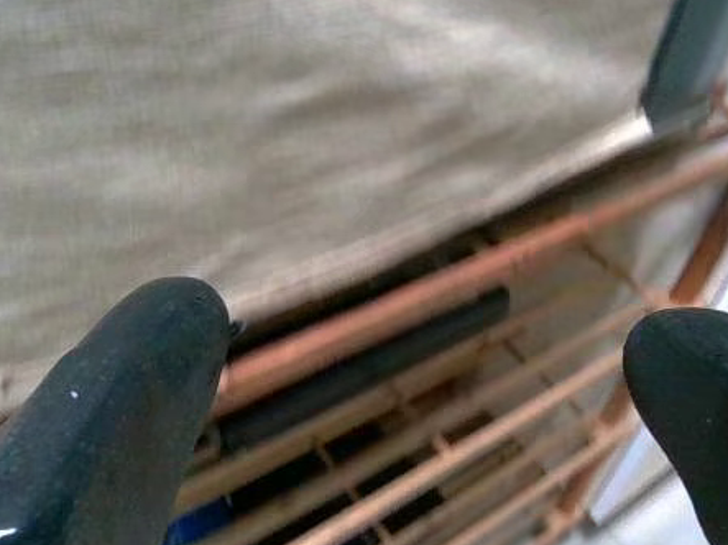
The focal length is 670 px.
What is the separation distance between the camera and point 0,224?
183mm

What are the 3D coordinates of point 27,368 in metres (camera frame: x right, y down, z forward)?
(-0.109, 0.031, 0.213)

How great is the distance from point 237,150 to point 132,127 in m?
0.033

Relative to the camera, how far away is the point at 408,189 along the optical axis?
25.4cm

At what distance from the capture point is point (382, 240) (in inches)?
10.39

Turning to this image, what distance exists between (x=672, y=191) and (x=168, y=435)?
359 millimetres

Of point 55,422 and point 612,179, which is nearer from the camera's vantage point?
point 55,422

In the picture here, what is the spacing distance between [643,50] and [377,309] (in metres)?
0.173

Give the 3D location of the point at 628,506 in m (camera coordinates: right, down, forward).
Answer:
(0.352, 0.312, 0.861)

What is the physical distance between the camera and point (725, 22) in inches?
13.32

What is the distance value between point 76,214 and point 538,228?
0.731ft

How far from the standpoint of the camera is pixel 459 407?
1.474ft

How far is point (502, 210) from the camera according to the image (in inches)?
11.95

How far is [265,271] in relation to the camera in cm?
23.9

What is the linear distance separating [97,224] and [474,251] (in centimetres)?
17.9

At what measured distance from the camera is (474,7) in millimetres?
222

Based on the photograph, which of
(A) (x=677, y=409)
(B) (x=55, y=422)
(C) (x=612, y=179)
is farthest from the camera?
(C) (x=612, y=179)

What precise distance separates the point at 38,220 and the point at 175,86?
0.055m

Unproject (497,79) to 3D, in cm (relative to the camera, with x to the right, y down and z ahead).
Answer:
(5.0, -7.4, 24.8)

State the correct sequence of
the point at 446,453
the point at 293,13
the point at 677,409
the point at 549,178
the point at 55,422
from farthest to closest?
the point at 446,453 → the point at 549,178 → the point at 293,13 → the point at 677,409 → the point at 55,422

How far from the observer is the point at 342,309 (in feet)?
0.939

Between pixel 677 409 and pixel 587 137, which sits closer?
pixel 677 409

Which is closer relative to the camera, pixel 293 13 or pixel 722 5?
pixel 293 13
